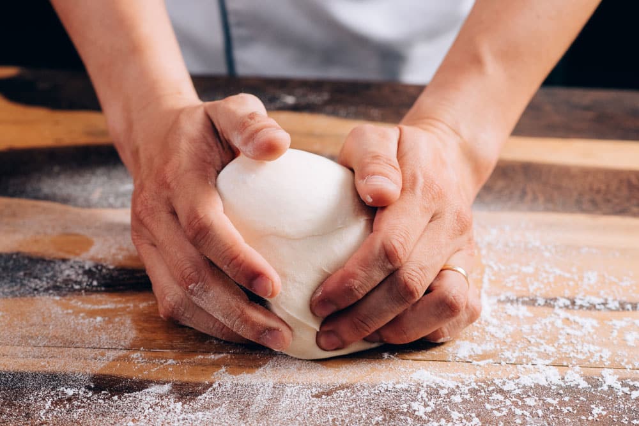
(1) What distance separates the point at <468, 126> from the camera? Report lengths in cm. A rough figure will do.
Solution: around 67 cm
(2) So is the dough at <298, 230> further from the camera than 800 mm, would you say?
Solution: no
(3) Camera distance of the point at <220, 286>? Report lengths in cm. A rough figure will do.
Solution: around 58 cm
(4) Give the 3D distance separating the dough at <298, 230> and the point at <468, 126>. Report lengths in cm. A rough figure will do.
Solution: around 18 cm
